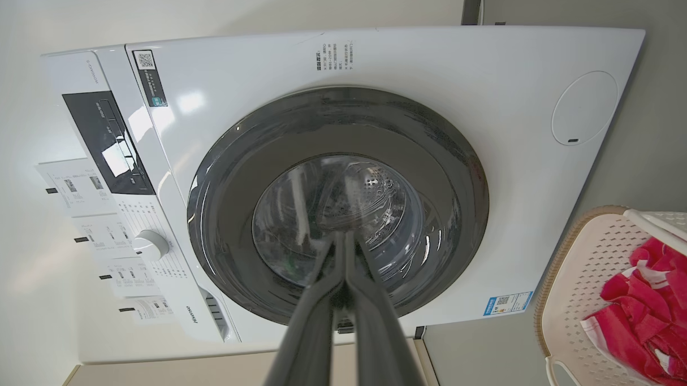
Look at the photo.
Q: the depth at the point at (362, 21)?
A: 86.5cm.
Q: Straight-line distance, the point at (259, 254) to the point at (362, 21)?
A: 74.9cm.
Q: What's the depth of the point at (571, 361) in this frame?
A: 43.1cm.
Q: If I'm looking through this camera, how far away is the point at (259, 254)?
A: 51.1cm.
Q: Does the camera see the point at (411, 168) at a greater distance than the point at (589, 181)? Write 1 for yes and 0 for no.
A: 0
